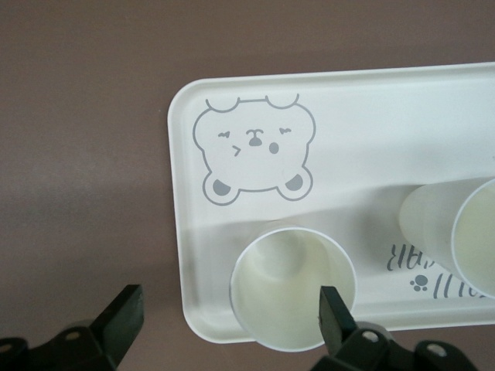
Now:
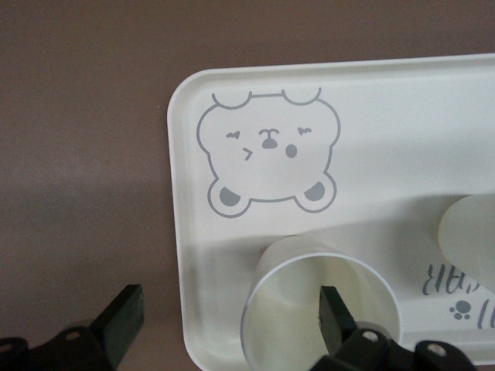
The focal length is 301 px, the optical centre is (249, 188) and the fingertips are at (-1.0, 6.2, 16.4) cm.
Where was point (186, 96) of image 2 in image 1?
[184, 101]
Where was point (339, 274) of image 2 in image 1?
[315, 254]
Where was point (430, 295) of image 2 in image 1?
[393, 271]
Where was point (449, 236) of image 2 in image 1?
[409, 220]
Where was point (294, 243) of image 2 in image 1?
[276, 227]
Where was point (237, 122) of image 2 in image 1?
[228, 123]
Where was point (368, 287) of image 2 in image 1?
[337, 265]
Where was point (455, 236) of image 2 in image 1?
[411, 219]
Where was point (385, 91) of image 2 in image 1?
[354, 97]
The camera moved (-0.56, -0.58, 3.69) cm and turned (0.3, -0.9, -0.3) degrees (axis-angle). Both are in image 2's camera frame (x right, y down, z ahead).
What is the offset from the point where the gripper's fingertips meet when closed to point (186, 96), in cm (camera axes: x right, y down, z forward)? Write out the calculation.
In image 1: (184, 101)
Lens distortion: small
Without the rotation = (184, 101) rotated by (-0.3, 0.9, 0.3) degrees = (189, 103)
Parallax in y = 103 - 96 = 7 px, too small to triangulate
Depth by eye ≈ 21.2 cm
Right of the camera = (x - centre x) × depth / focal length = (186 - 249) × 21.2 / 301 = -4.4 cm
Down from the camera = (y - centre y) × depth / focal length = (96 - 188) × 21.2 / 301 = -6.5 cm
Offset = (right, down, depth) - fingertips = (-4.4, -6.5, 21.2) - (-1.0, 6.2, 16.4) = (-3.4, -12.7, 4.8) cm
Would the fingertips close on that exact spot? no
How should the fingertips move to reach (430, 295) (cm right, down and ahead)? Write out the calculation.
In image 1: (393, 271)
Lens distortion: small
Without the rotation = (393, 271) rotated by (-0.3, 0.9, 0.3) degrees = (399, 274)
Parallax in x = 399 - 430 = -31 px
Pixels from centre = 399 - 249 = 150 px
Depth = (focal length × move right - pixels from centre × move ahead) / parallax = (301 × (-0.56) - 150 × 3.69) / (-31) = (-168.56 - 553.5) / (-31) = -722.06 / (-31) = 23.3 cm
Right of the camera ≈ 14.2 cm
Down from the camera ≈ 8.4 cm
Offset = (right, down, depth) - fingertips = (14.2, 8.4, 23.3) - (-1.0, 6.2, 16.4) = (15.2, 2.2, 6.9) cm
Would the fingertips close on that exact spot? no
